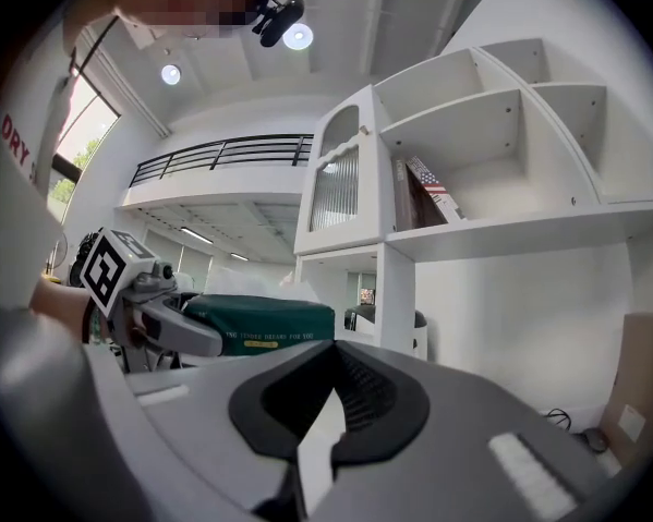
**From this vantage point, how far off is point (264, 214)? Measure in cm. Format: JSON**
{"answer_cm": 323.1}

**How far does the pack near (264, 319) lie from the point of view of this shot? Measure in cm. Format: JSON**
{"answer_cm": 13.5}

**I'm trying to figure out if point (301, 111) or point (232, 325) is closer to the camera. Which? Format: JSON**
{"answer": "point (232, 325)"}

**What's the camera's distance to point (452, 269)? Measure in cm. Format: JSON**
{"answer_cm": 100.1}

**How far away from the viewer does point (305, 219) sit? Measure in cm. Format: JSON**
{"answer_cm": 50.4}

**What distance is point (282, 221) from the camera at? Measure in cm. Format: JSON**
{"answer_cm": 350.0}

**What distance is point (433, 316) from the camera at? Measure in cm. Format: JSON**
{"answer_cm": 112.6}

